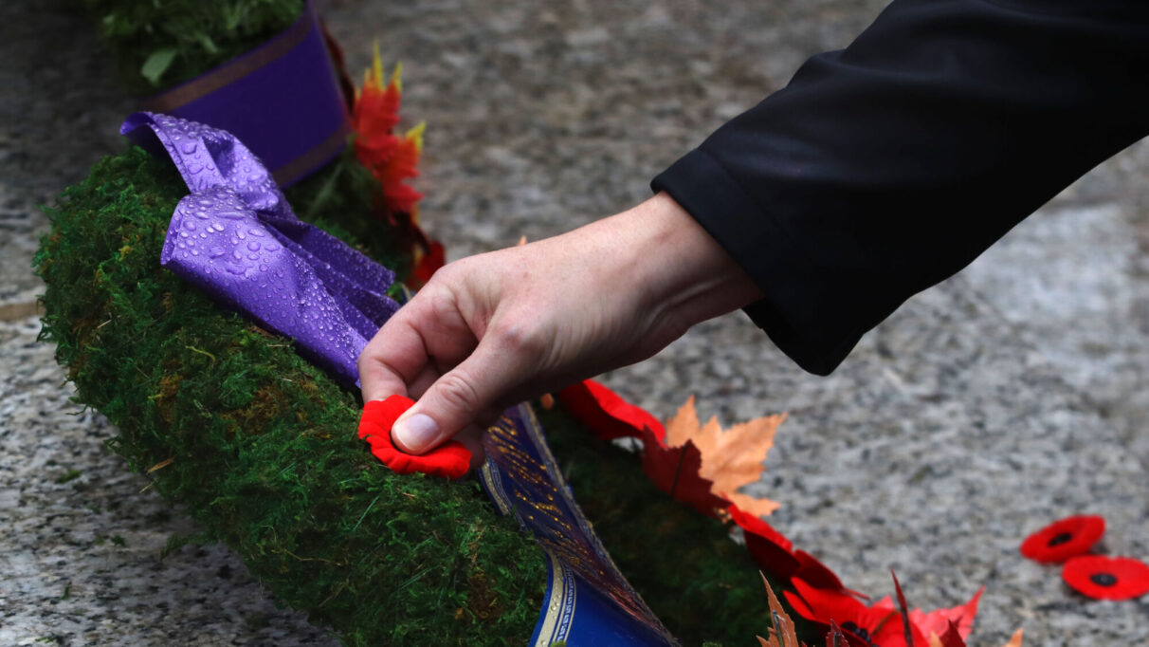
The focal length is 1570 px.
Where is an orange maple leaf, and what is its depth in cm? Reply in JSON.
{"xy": [729, 452], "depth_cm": 73.3}
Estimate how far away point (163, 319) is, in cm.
54.5
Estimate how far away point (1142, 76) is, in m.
0.522
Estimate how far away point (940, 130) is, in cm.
52.5
